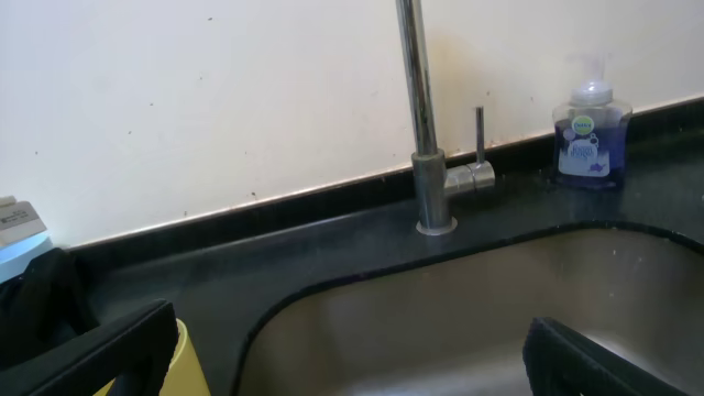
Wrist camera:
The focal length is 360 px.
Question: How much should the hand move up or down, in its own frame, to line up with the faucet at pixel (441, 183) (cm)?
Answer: Go 8.7 centimetres down.

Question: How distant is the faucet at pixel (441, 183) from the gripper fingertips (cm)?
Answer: I estimate 29.6 centimetres.

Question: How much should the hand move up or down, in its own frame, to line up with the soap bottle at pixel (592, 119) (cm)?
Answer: It's 3.1 centimetres down in the gripper's frame.

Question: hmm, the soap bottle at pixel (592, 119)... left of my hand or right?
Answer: right

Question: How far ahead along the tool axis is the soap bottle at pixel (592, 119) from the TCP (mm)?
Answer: I'd say 315 millimetres.

